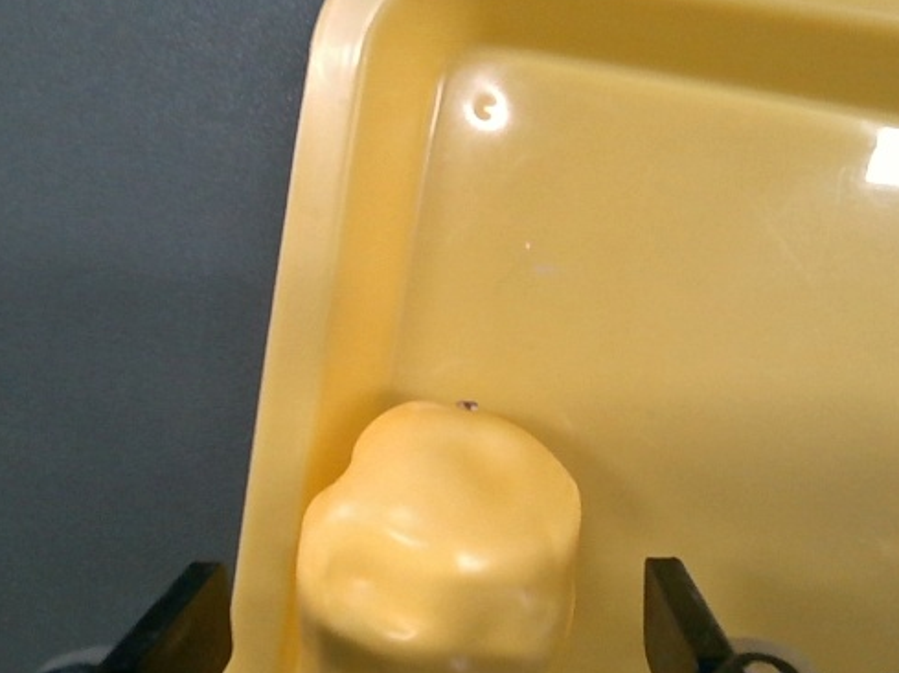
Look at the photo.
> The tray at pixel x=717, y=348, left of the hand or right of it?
Right.
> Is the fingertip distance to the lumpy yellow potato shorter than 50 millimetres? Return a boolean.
True
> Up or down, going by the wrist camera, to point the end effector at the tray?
Up.
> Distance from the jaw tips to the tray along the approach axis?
Approximately 27 millimetres.
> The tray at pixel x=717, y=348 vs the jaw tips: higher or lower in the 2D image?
Higher.
